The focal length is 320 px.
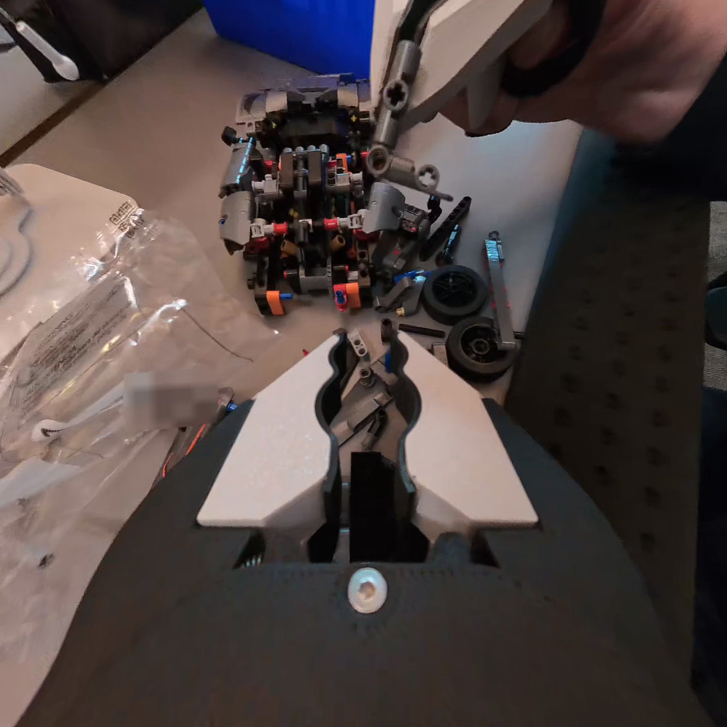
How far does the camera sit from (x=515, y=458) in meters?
0.074

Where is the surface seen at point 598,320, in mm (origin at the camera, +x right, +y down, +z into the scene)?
(145, -26, 194)

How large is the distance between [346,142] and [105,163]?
0.241 meters

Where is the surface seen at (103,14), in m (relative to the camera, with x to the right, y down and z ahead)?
(-0.277, -0.372, 0.354)

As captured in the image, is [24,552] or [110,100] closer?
[24,552]

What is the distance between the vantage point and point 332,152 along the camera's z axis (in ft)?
0.869

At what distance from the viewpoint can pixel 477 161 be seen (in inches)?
11.29

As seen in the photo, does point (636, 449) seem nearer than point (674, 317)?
Yes

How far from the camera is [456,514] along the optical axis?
0.063 m

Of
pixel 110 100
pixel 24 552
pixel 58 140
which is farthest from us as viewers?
pixel 110 100

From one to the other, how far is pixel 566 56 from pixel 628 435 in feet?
0.572

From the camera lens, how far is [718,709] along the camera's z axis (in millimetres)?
185

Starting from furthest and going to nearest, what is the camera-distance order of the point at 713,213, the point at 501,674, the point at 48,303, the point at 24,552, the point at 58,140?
1. the point at 713,213
2. the point at 58,140
3. the point at 48,303
4. the point at 24,552
5. the point at 501,674

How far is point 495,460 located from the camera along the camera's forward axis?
0.242 feet

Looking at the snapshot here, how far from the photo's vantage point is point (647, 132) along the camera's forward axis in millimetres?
204

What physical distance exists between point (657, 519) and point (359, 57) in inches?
16.81

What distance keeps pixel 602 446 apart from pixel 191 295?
0.285 meters

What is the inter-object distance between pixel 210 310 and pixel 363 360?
0.398 ft

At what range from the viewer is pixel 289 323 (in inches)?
9.09

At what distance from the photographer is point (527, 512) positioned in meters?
0.063

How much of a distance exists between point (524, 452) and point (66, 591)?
0.783 feet

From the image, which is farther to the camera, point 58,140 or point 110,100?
point 110,100

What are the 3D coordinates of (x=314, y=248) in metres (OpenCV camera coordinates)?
(-0.032, -0.078, 0.219)
